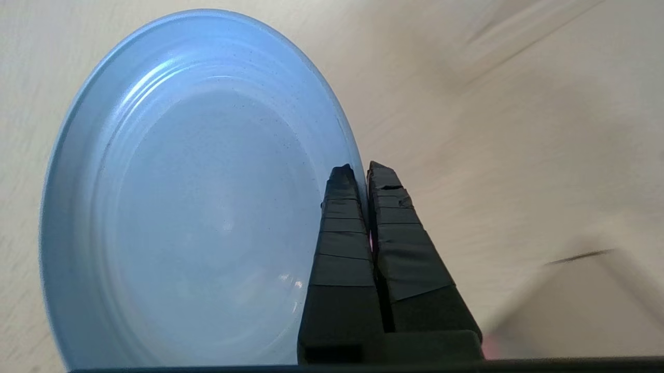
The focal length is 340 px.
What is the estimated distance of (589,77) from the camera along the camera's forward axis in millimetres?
355

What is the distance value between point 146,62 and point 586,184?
14.13 inches

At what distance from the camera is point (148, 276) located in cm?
19.1

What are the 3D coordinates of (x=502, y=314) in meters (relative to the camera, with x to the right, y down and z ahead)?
(0.129, 0.094, 0.254)

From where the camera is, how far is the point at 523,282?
0.265 meters

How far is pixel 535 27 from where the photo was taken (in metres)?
0.371

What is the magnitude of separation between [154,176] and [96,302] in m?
0.078

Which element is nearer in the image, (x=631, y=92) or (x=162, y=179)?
(x=162, y=179)

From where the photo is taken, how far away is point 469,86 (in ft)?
1.095

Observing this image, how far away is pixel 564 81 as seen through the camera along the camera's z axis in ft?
1.146

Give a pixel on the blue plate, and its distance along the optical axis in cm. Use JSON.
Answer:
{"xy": [196, 196], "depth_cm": 18.4}

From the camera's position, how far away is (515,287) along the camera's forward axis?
262 mm

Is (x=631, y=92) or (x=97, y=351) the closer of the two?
(x=97, y=351)

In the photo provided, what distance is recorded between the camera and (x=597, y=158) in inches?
12.38

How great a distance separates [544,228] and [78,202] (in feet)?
1.124

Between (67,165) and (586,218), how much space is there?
15.40 inches

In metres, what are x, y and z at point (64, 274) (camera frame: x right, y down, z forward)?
(-0.151, 0.047, 0.188)
